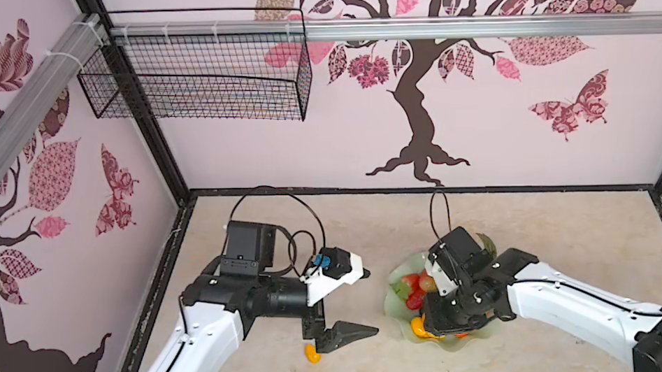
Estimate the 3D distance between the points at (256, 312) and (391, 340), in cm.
41.6
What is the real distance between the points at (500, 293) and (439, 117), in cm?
60.0
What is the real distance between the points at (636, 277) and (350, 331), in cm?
68.9
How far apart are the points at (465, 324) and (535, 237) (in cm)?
43.8
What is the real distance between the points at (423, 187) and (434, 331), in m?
0.545
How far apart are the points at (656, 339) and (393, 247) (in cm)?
69.8
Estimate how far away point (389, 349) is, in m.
0.972
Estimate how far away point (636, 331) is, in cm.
51.5
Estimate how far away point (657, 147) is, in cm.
121.4
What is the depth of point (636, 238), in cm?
114.2
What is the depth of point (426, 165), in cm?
123.2
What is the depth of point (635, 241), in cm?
113.9
